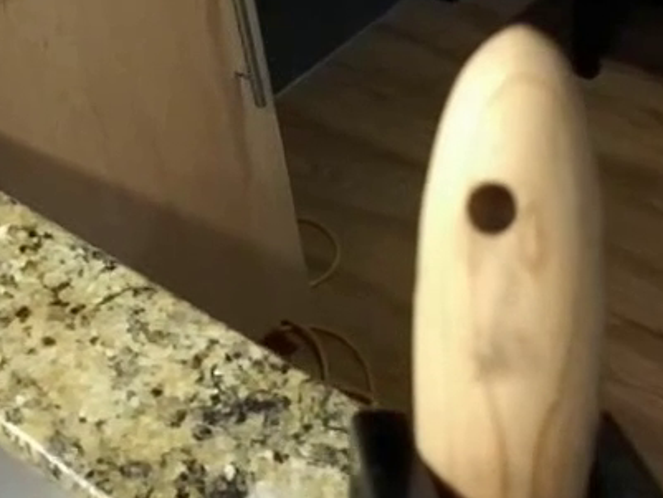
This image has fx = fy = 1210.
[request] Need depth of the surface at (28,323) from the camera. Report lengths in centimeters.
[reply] 49.0
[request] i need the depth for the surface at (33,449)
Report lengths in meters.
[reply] 0.441
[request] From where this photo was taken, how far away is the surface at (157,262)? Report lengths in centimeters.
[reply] 133.5
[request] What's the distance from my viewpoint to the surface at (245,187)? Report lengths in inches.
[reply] 55.2
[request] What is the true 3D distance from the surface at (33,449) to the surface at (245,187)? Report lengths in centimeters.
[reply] 97.2
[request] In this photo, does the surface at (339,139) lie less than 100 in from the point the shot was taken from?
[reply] yes
